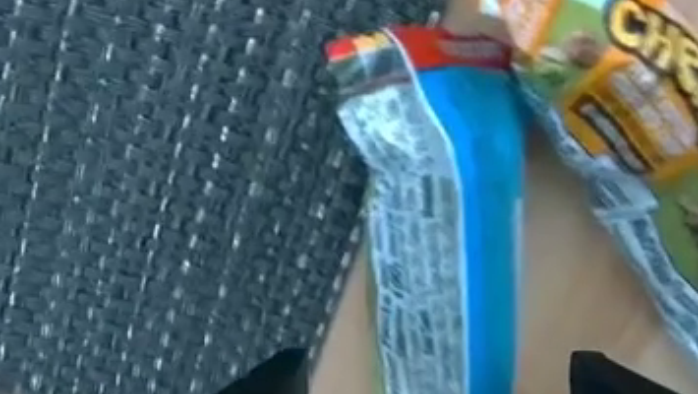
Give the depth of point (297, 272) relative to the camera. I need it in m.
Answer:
0.123m.
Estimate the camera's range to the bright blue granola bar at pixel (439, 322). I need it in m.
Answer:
It's 0.104m away.
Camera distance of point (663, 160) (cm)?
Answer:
It's 10.7cm away.
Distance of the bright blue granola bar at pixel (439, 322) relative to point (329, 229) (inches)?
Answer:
About 1.2in.
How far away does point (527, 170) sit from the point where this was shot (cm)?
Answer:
I'd say 12.5cm.
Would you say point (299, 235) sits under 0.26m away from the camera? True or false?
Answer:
true
